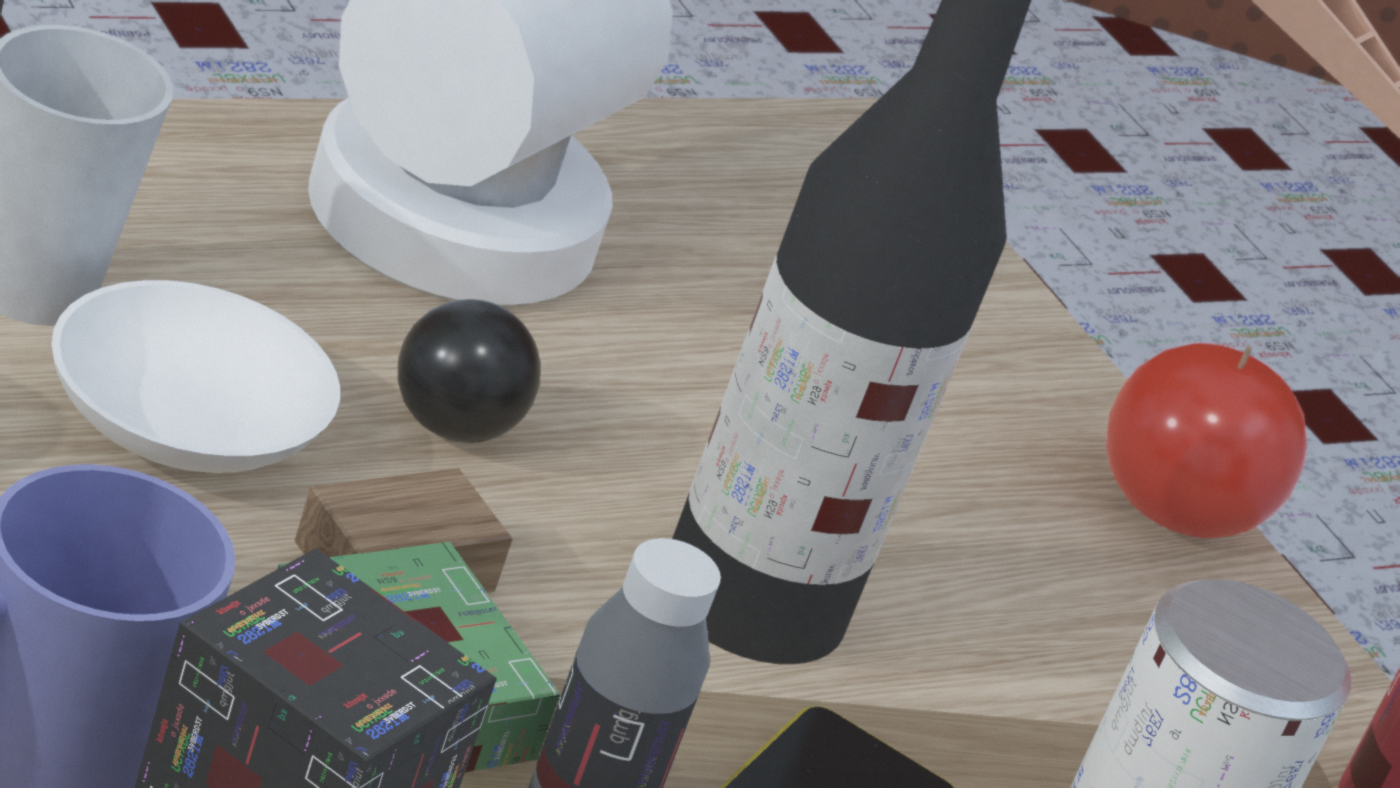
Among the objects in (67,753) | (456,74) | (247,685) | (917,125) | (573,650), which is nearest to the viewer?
(247,685)

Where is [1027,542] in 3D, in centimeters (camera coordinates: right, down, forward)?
(13.6, 6.2, 141.7)

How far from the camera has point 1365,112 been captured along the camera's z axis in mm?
3503

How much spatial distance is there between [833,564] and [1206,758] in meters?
0.165

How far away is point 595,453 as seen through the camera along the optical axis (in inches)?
54.21

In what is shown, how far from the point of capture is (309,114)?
1.527 meters

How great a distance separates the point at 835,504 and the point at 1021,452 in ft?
0.771

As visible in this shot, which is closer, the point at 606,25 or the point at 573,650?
the point at 573,650

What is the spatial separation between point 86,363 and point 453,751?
13.18 inches

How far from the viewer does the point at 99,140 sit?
1280 millimetres

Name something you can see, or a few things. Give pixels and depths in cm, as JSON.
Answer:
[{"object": "bottle", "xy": [634, 675], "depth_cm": 113.4}, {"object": "cup", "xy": [69, 160], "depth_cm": 128.4}]

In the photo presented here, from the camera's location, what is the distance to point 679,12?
10.597ft

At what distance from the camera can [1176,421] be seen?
4.635 ft

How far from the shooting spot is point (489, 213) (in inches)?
56.50

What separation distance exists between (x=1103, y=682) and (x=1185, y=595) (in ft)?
0.473

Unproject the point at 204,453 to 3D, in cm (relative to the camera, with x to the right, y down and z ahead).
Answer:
(-18.2, 2.2, 125.3)

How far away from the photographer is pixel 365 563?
121.8 centimetres

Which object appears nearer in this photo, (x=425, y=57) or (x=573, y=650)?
(x=573, y=650)
